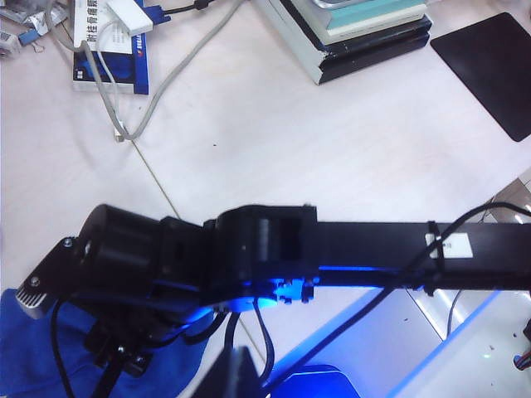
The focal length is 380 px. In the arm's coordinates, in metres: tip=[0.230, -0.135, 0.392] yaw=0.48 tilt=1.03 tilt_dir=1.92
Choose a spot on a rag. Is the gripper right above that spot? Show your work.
Rag: at (33, 349)
Spot straight below the gripper: (188, 395)
Error right in the image ≈ -0.157 m
Error up in the image ≈ 0.034 m
Image right, in the arm's axes = (cos(yaw), sin(yaw)) = (cos(0.48), sin(0.48)) = (0.887, 0.462)
Image up, in the arm's axes = (-sin(yaw), cos(yaw)) = (-0.462, 0.887)
Move = error right × image right + error up × image up = -0.157 × (0.887, 0.462) + 0.034 × (-0.462, 0.887) = (-0.155, -0.042) m
New position = tip + move = (0.230, -0.135) + (-0.155, -0.042) = (0.075, -0.177) m
Distance to move = √((-0.155)² + (-0.042)²) = 0.161 m
Lined up (within 0.02 m)? 0.161 ≥ 0.02, so no
